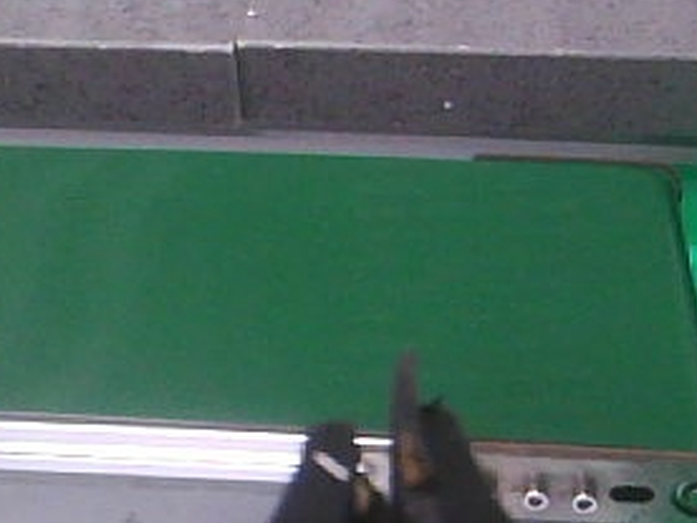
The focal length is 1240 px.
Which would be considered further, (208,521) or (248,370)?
(208,521)

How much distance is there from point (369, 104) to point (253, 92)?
0.165ft

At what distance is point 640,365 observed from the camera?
392 mm

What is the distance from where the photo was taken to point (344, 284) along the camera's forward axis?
1.404 feet

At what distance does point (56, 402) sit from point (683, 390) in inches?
7.54

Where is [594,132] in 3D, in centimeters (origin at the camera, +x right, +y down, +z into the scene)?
(10.5, -5.5, 52.5)

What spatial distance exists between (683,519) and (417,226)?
0.140 metres

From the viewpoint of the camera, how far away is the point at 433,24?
0.528 meters

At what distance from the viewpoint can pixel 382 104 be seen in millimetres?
528

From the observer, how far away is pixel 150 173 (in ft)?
1.578

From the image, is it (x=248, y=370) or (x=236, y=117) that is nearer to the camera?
(x=248, y=370)

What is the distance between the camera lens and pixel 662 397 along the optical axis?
0.381m

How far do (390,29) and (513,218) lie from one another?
0.386 ft

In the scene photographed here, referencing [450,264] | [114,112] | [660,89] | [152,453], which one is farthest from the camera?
[114,112]

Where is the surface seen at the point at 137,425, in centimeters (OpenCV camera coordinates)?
(-6.4, 4.9, 38.1)

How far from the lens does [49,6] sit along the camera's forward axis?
0.552 meters

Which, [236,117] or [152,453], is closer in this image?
[152,453]

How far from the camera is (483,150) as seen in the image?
53.9cm

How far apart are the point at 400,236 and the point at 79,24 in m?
0.188

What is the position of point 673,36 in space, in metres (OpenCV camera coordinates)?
(0.135, -0.094, 0.513)

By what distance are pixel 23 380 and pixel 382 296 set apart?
4.68 inches

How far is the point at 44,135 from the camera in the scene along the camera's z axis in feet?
1.811

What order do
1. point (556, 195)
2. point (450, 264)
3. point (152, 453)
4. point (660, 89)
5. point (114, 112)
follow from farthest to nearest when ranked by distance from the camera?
point (114, 112) > point (660, 89) > point (556, 195) > point (450, 264) > point (152, 453)
